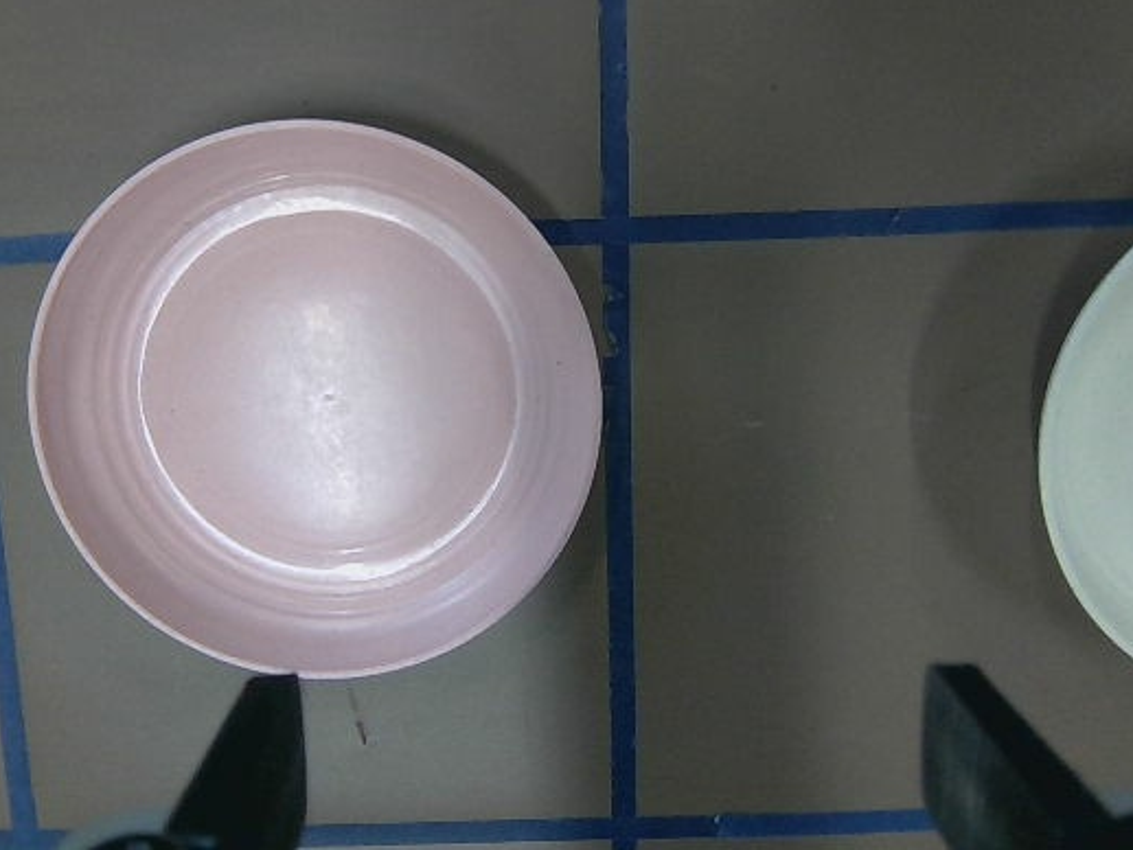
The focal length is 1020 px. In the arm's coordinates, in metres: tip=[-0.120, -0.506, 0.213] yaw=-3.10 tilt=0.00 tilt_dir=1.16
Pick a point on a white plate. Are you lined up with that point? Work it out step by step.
White plate: at (1131, 410)
Where the gripper would land: (566, 411)
Gap right in the picture ≈ 0.208 m
Gap up in the picture ≈ -0.003 m
Picture right, in the arm's axes = (cos(yaw), sin(yaw)) = (cos(-3.10), sin(-3.10)) = (-0.999, -0.042)
Picture up, in the arm's axes = (-sin(yaw), cos(yaw)) = (0.042, -0.999)
Move = gap right · picture right + gap up · picture up = 0.208 · (-0.999, -0.042) + (-0.003) · (0.042, -0.999) = (-0.208, -0.006) m
New position = tip + move = (-0.120, -0.506) + (-0.208, -0.006) = (-0.328, -0.512) m
Length of the move = √((-0.208)² + (-0.006)²) = 0.208 m
Lined up (within 0.02 m)? 0.208 ≥ 0.02, so no
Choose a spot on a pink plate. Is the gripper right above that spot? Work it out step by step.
Pink plate: at (314, 373)
Where the gripper would land: (566, 411)
Gap right in the picture ≈ -0.094 m
Gap up in the picture ≈ 0.017 m
Picture right, in the arm's axes = (cos(yaw), sin(yaw)) = (cos(-3.10), sin(-3.10)) = (-0.999, -0.042)
Picture up, in the arm's axes = (-sin(yaw), cos(yaw)) = (0.042, -0.999)
Move = gap right · picture right + gap up · picture up = -0.094 · (-0.999, -0.042) + 0.017 · (0.042, -0.999) = (0.095, -0.013) m
New position = tip + move = (-0.120, -0.506) + (0.095, -0.013) = (-0.025, -0.519) m
Length of the move = √(0.095² + (-0.013)²) = 0.096 m
Lined up (within 0.02 m)? 0.096 ≥ 0.02, so no
